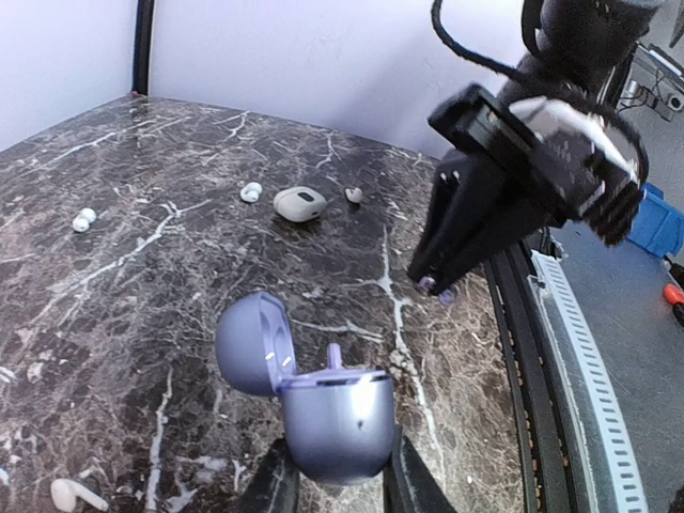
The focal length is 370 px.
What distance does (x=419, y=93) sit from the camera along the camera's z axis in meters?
0.663

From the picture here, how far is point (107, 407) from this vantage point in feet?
0.586

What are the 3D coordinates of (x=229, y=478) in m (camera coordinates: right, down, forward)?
(-0.056, 0.118, 0.168)

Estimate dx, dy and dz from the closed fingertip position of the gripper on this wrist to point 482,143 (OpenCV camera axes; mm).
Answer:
(70, -110, 70)

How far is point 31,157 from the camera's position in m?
0.386

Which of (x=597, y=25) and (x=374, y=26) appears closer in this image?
(x=597, y=25)

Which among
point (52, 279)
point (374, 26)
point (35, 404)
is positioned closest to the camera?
point (35, 404)

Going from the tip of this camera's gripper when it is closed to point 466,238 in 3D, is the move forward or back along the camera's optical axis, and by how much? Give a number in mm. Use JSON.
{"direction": "forward", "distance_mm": 95}

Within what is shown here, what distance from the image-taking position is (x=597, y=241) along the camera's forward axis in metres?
0.538

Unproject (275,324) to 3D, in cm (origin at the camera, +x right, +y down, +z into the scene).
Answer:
(-1.5, 1.7, 9.2)

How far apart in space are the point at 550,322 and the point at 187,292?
0.342m

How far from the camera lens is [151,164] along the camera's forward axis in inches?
16.72

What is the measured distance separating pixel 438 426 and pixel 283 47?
2.344 feet

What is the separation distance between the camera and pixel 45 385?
0.173 meters

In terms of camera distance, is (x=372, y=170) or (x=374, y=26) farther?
(x=374, y=26)

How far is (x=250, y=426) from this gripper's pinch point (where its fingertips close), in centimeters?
12.3

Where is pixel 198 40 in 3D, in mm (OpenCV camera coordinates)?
(-296, -477, 667)

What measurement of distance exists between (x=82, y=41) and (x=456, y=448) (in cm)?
83.3

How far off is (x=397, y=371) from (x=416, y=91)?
59.3 centimetres

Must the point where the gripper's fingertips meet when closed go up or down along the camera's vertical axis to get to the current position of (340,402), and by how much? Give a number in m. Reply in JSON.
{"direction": "up", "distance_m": 0.024}

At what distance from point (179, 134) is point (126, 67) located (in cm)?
35.9

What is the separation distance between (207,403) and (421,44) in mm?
687

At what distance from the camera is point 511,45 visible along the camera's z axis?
1.875ft

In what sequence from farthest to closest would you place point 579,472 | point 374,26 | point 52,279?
point 374,26 → point 52,279 → point 579,472

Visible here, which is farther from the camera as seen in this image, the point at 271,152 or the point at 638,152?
the point at 271,152

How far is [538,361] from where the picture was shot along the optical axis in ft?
0.926

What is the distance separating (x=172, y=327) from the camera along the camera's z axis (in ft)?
0.784
